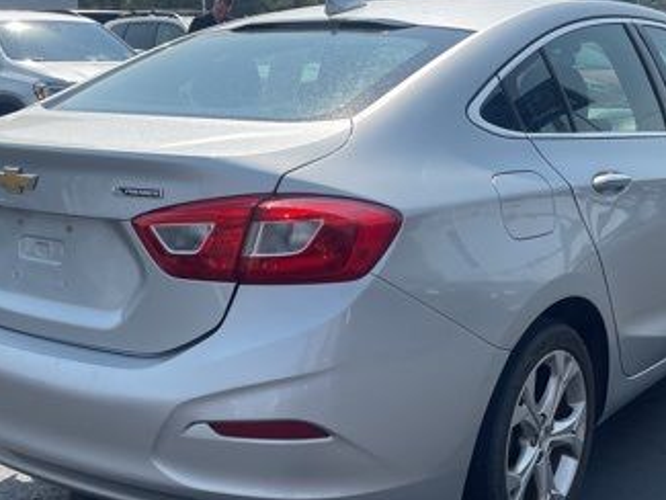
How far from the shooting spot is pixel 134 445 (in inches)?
107

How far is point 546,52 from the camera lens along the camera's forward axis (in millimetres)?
3733

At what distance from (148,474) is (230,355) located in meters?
0.38

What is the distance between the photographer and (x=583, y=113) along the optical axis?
3803mm

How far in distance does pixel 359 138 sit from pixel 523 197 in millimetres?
579

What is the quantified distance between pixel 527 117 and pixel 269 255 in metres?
1.23

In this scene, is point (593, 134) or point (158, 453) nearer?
point (158, 453)

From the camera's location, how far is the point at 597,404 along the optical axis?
3.82 metres

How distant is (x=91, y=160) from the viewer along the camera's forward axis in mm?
2904

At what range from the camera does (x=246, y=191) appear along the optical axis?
2701 millimetres

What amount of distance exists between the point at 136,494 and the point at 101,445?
15cm

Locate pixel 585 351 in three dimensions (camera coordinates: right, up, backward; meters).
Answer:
(0.83, -0.33, -3.57)

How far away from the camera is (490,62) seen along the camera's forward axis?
136 inches

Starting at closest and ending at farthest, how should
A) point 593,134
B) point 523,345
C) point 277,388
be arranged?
1. point 277,388
2. point 523,345
3. point 593,134

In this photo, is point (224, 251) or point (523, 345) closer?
point (224, 251)

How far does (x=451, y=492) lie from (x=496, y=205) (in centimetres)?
82

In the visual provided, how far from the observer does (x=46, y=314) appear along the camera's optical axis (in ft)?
9.76

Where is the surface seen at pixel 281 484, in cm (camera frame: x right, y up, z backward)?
(-12, -57, -265)

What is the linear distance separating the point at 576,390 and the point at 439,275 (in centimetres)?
99

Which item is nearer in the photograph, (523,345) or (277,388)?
(277,388)

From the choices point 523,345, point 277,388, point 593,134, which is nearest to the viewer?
point 277,388

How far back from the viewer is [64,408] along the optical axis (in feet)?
9.29

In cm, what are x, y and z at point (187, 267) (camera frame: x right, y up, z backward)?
(-36, -4, -271)
